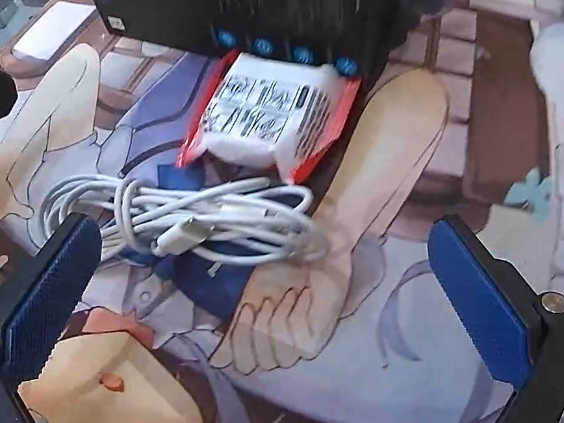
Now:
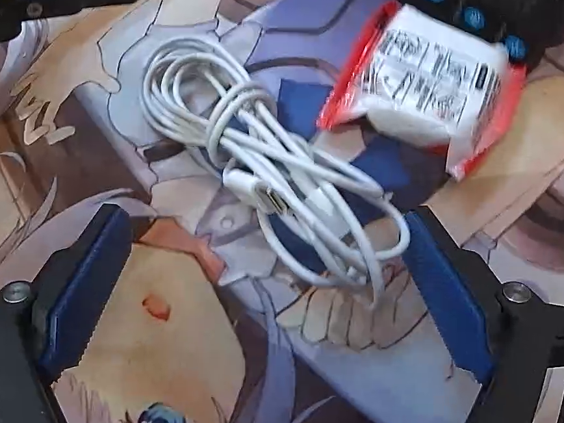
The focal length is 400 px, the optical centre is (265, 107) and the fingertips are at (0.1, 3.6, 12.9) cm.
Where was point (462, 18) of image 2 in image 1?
[294, 58]
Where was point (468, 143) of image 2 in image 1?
[291, 155]
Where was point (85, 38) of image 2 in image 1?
out of view
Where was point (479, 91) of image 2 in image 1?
[299, 109]
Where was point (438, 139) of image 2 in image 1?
[266, 157]
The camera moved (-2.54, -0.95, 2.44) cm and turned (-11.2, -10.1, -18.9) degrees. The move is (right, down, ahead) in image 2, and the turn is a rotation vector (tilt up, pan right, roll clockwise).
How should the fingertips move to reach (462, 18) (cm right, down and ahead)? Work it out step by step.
In image 1: (294, 58)
Lens distortion: too large to triangulate
Depth by eye: about 15.5 cm
Right of the camera: about 8.5 cm
Down from the camera: about -3.9 cm
From the fingertips = (right, down, depth) - fingertips = (8.5, -3.9, 15.5) - (0.1, 3.6, 12.9) = (8.4, -7.5, 2.6) cm
Would the fingertips close on that exact spot? no
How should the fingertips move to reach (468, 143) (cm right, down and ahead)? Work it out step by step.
In image 1: (291, 155)
Lens distortion: too large to triangulate
Depth by eye: about 12.1 cm
Right of the camera: about 6.8 cm
Down from the camera: about 1.2 cm
From the fingertips = (right, down, depth) - fingertips = (6.8, 1.2, 12.1) - (0.1, 3.6, 12.9) = (6.7, -2.4, -0.8) cm
Would the fingertips close on that exact spot? no
